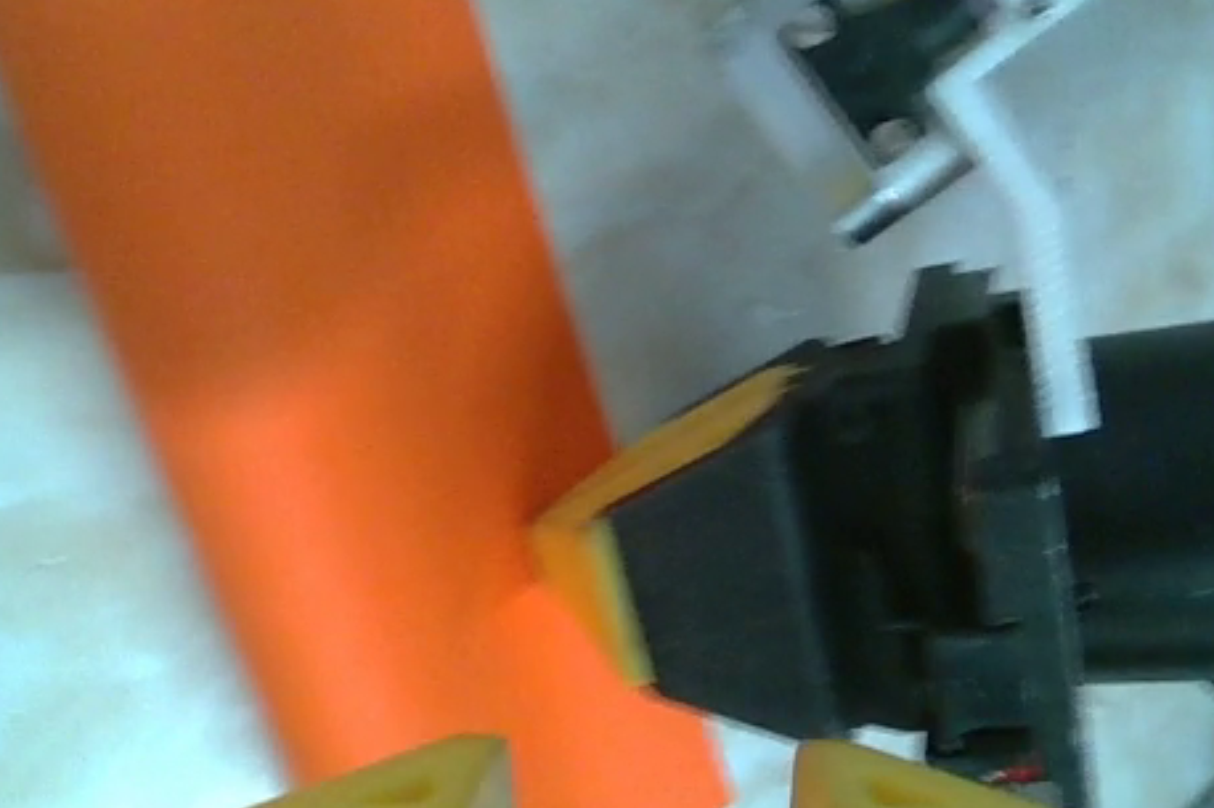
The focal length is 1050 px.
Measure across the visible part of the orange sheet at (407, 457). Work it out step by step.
True size ≈ 8.0 cm
Endpoints: (194, 537), (589, 389)
Apparent size = √((589 - 194)² + (537 - 389)²) = 422 px
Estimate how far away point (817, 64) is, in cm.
14.1
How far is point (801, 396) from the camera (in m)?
0.166
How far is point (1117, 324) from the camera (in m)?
0.314
